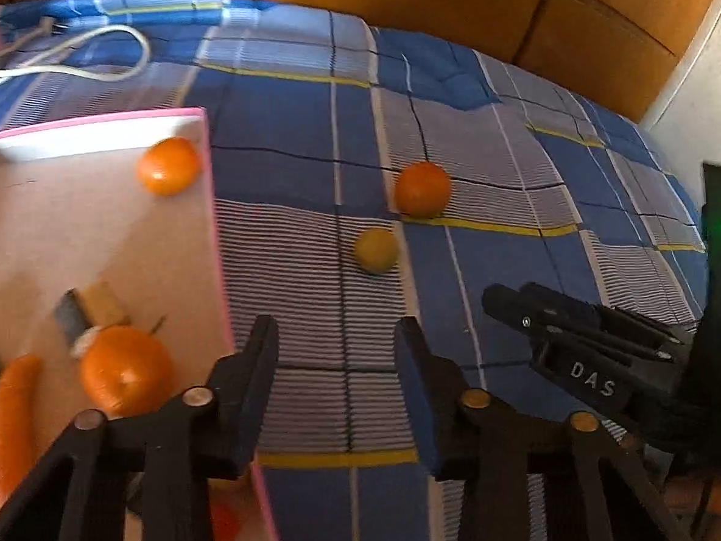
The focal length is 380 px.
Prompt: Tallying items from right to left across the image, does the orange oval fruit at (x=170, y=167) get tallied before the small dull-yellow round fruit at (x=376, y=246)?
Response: no

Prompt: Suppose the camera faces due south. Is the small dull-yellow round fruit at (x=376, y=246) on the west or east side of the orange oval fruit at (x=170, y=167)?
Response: west

